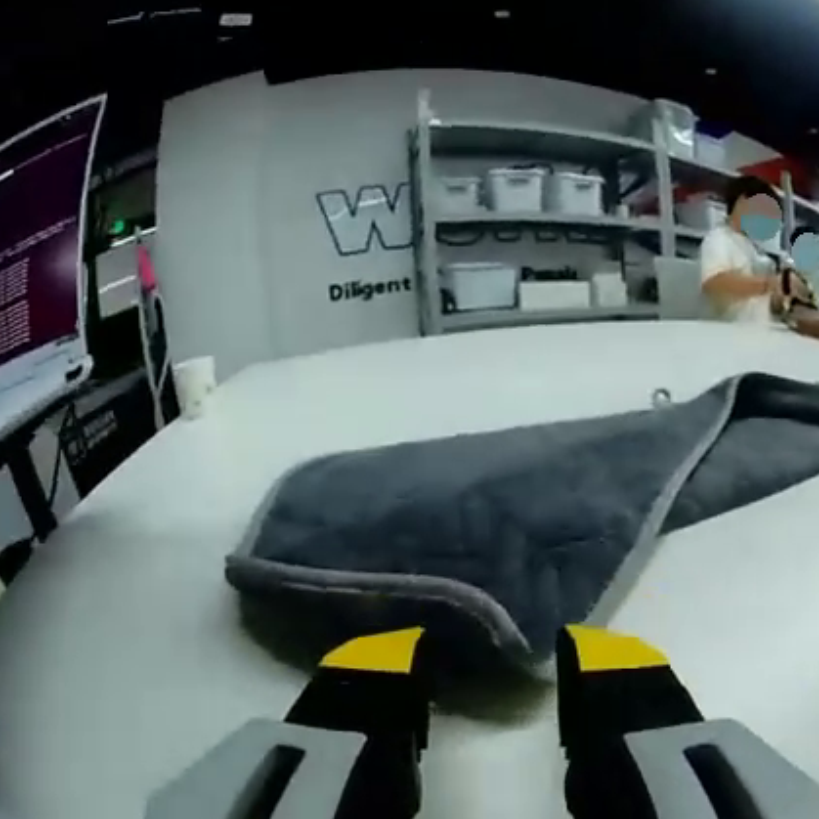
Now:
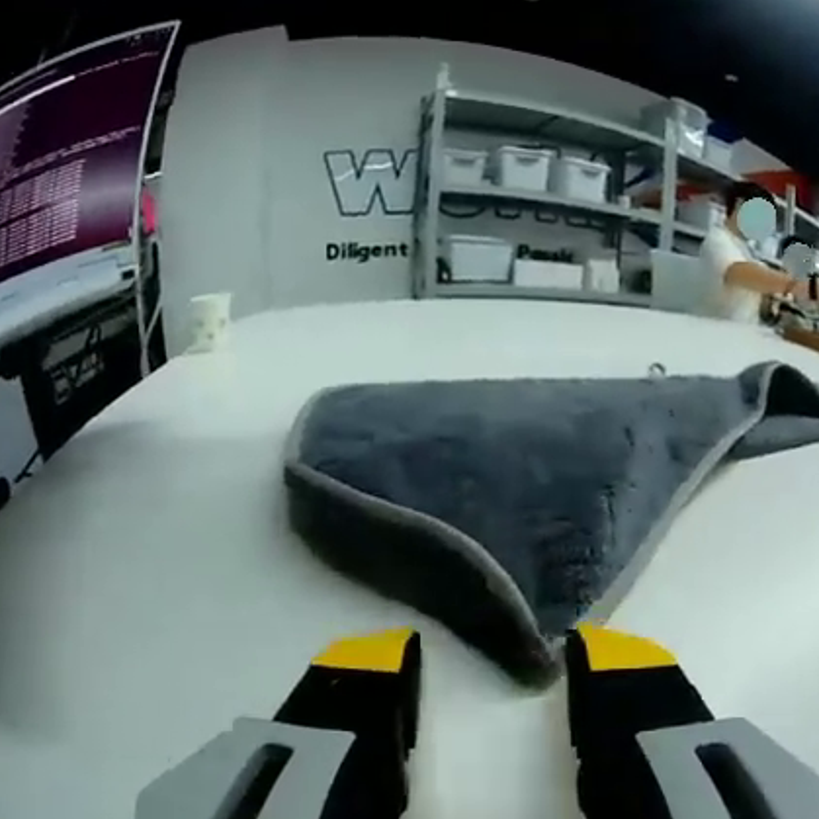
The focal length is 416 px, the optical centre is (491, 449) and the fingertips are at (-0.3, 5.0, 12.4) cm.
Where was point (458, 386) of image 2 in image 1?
[434, 444]
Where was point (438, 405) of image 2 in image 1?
[413, 466]
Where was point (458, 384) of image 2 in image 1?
[434, 442]
